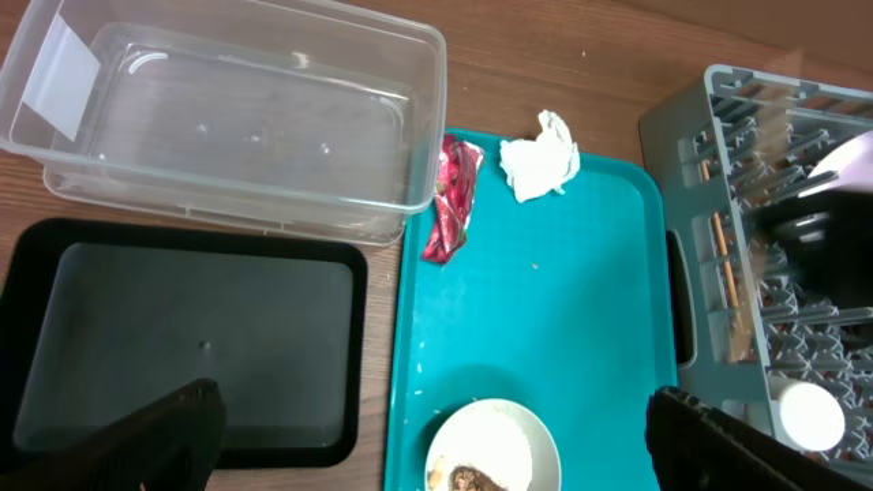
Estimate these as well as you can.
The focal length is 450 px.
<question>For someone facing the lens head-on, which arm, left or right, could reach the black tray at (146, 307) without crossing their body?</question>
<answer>Right</answer>
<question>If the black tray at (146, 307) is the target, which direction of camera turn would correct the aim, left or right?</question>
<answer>Left</answer>
